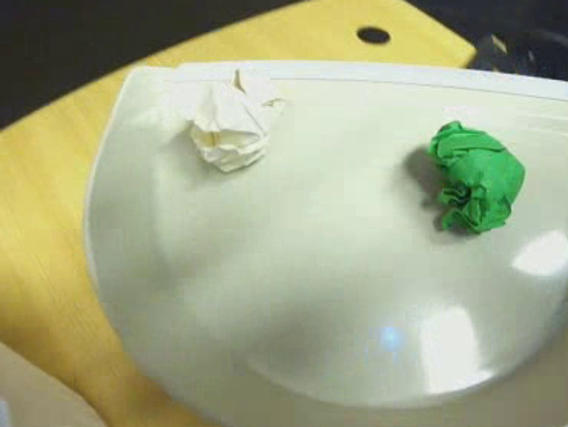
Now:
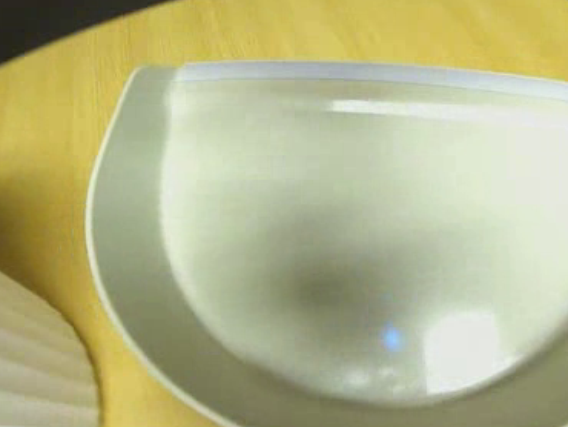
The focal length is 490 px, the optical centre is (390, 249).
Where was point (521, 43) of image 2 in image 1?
hidden
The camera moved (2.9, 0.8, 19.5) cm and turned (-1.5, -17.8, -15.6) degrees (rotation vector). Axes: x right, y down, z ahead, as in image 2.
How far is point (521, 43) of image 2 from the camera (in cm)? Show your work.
In image 1: hidden, so can't triangulate
Depth ~ 40.3 cm
